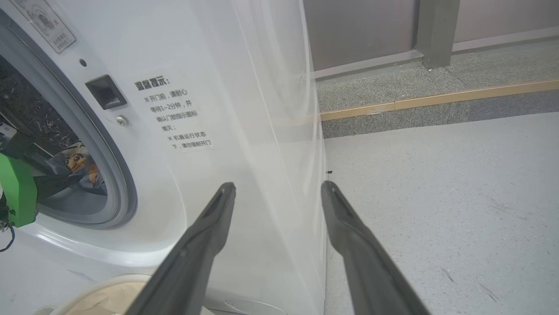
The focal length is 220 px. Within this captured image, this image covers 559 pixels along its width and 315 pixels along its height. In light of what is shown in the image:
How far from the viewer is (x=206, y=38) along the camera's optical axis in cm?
10.3

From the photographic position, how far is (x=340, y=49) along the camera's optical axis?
3.231 feet

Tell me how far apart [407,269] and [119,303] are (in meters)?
0.550

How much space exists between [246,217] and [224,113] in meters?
0.097

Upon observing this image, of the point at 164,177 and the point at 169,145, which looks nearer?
the point at 169,145

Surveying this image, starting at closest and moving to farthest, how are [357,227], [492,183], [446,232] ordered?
[357,227] < [446,232] < [492,183]

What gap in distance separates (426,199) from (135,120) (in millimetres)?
645

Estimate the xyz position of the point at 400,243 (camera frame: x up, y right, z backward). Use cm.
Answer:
(-19.9, 28.0, -48.4)

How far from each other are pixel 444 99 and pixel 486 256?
512mm

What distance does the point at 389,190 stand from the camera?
23.73 inches

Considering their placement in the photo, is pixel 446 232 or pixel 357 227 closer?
pixel 357 227

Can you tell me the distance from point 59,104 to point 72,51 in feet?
0.174

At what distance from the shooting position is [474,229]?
462 millimetres

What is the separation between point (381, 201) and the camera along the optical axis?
0.582m

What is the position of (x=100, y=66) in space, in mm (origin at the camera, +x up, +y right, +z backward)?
(60, -118, -139)

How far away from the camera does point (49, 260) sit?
444 millimetres

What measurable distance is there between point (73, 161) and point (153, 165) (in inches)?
10.99

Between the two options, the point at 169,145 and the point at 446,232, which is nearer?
the point at 169,145

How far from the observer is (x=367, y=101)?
0.799 meters

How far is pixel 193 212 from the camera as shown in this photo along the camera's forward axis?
193 mm

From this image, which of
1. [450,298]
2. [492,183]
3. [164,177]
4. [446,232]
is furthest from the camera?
[492,183]

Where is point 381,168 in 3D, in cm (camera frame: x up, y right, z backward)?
(-3.9, 32.6, -67.3)

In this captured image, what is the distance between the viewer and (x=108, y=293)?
0.352 meters
